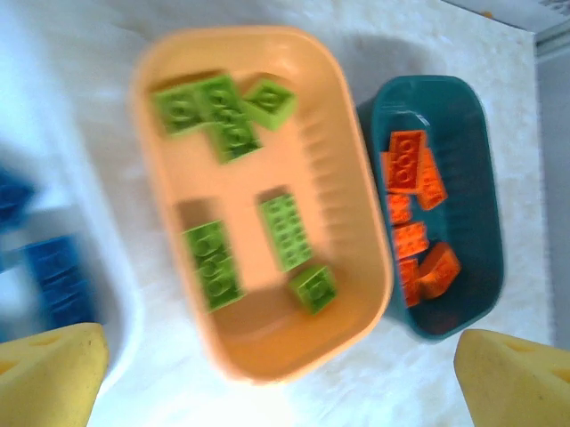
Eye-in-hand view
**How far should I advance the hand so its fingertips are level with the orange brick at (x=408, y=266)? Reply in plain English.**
23.6 centimetres.

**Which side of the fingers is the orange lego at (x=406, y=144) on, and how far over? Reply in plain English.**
Probably 13.2 centimetres to the right.

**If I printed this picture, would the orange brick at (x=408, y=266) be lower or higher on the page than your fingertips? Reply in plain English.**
In the picture, the orange brick at (x=408, y=266) appears higher than the fingertips.

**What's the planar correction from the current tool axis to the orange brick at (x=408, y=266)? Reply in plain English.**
Shift 13.2 centimetres to the right and 13.5 centimetres down.

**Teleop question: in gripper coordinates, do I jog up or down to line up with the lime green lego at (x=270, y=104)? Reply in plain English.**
You'd move up.

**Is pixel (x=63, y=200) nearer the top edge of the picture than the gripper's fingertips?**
Yes.

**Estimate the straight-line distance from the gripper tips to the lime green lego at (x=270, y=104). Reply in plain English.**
23.3 centimetres.

